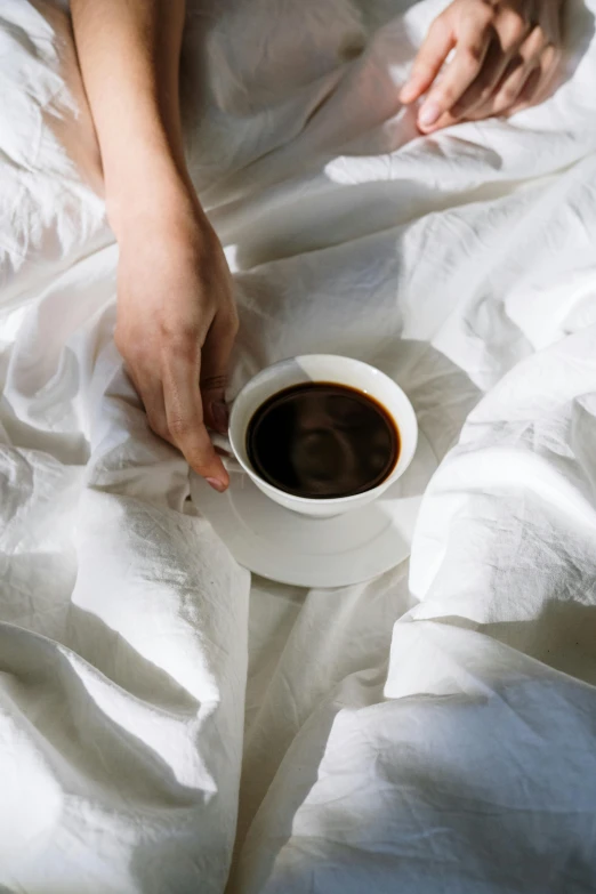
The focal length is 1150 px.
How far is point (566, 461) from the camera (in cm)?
52.9
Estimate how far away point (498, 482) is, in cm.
54.3
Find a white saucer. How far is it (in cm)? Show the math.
Location: (316, 537)
Endpoints: (218, 532), (415, 523)
Span in the image = √((415 - 218)² + (532 - 523)²) = 197 px
True span ≈ 10.2 cm
Distance = focal length × true span / span in the image = 1150 × 10.2 / 197 = 59.5 cm
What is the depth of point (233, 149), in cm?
67.2
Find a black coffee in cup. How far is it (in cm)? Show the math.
Location: (322, 441)
Endpoints: (247, 436), (399, 445)
Span in the image = √((399 - 247)² + (445 - 436)²) = 152 px
True span ≈ 8.3 cm
Distance = focal length × true span / span in the image = 1150 × 8.3 / 152 = 62.8 cm
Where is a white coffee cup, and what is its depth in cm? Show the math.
Location: (327, 375)
Endpoints: (231, 418), (416, 425)
Span in the image = √((416 - 231)² + (425 - 418)²) = 185 px
True span ≈ 9.9 cm
Distance = focal length × true span / span in the image = 1150 × 9.9 / 185 = 61.5 cm
